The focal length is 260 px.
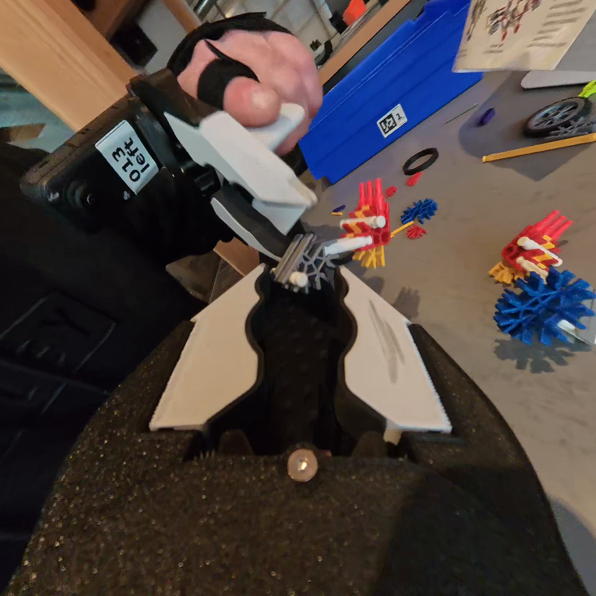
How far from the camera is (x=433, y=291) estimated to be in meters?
0.217

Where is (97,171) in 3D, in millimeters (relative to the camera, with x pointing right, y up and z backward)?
(-130, 83, -175)

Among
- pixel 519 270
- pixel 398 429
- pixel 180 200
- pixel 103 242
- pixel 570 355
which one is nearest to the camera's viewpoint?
pixel 398 429

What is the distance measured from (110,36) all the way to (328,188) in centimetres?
572.2

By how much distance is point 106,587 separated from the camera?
0.039 meters

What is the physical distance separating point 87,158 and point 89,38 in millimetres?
769

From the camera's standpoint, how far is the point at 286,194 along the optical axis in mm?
116

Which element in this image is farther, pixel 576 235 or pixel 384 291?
pixel 384 291

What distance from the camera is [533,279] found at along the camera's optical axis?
0.385 ft

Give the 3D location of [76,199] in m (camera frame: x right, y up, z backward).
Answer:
(-0.138, 0.062, -0.169)

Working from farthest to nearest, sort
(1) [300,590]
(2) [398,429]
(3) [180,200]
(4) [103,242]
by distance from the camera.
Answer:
(3) [180,200] → (4) [103,242] → (2) [398,429] → (1) [300,590]

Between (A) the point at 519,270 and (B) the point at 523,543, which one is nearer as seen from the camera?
(B) the point at 523,543

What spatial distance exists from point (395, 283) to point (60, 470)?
29.1 centimetres

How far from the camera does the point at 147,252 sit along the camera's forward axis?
13.94 inches

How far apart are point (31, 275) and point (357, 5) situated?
514.8 cm

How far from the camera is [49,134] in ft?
10.566

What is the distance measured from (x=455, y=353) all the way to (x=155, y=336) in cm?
26.7

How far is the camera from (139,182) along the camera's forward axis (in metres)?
0.203

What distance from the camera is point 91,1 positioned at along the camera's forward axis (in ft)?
11.528

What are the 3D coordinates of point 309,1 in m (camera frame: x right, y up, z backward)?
(0.215, 5.495, -4.840)

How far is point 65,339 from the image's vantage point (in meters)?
0.216

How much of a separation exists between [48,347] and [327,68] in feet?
2.867

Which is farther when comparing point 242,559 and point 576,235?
point 576,235
